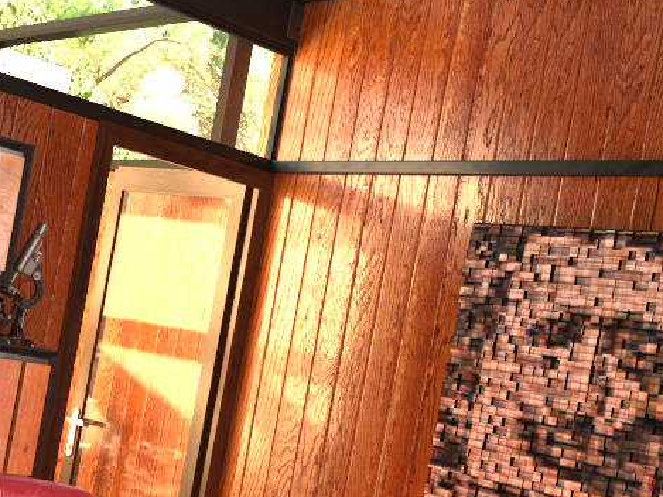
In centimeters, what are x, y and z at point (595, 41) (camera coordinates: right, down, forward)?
(72, -57, 357)

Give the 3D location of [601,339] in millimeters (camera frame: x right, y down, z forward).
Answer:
(696, 238, 3298)

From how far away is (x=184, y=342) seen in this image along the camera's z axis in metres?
4.43

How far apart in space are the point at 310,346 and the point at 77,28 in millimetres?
1249

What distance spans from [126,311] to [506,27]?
5.75 feet

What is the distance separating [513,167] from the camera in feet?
12.0

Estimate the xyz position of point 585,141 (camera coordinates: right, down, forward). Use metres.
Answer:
(0.69, -0.29, 3.52)

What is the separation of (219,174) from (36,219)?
0.72 metres

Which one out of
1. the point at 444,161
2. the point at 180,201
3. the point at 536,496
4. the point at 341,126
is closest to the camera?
the point at 536,496

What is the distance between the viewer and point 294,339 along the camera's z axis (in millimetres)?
4159

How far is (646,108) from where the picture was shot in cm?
341

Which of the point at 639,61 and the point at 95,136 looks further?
the point at 95,136

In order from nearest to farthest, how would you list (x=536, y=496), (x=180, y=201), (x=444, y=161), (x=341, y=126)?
(x=536, y=496), (x=444, y=161), (x=341, y=126), (x=180, y=201)

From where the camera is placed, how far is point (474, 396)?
3516mm

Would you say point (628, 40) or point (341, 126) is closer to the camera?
point (628, 40)

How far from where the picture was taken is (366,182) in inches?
160

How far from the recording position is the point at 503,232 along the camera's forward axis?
11.8 feet

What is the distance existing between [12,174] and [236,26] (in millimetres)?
1211

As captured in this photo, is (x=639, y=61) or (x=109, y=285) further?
(x=109, y=285)

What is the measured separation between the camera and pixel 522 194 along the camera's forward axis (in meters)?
3.64

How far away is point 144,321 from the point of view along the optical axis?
4.55 metres

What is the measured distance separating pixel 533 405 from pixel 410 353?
1.69ft

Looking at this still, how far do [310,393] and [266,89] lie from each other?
3.54 ft
